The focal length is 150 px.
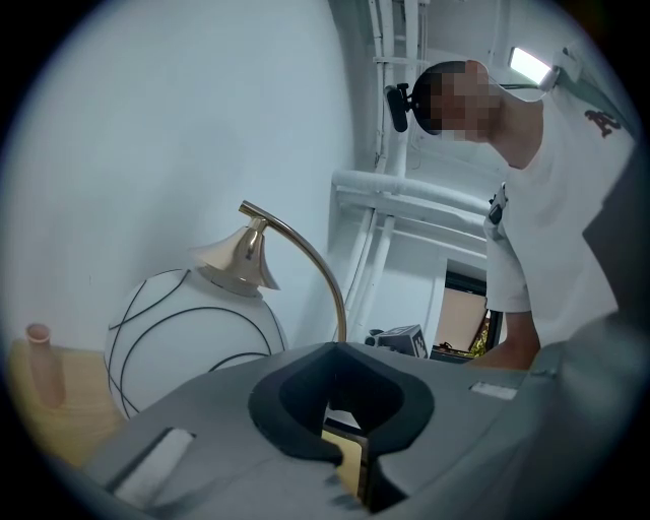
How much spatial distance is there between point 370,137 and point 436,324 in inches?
86.22

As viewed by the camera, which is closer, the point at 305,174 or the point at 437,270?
the point at 305,174

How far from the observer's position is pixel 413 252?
135.4 centimetres

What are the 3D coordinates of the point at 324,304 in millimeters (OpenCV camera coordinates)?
(-24, 391, 1331)

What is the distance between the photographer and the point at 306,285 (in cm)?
125.8

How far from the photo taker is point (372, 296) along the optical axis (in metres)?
1.12

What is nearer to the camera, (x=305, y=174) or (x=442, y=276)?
(x=305, y=174)

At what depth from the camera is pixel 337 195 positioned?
1.35 metres

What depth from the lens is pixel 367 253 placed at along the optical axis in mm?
1248

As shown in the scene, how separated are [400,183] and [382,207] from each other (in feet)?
0.94

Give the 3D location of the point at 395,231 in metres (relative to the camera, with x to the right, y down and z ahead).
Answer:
(0.690, -0.297, 1.456)

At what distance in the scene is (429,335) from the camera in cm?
108.6

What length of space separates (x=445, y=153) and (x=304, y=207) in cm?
211.8

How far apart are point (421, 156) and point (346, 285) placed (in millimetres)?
1865

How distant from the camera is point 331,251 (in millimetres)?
1520

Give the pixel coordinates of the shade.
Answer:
(193, 336)

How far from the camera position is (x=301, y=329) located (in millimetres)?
1283
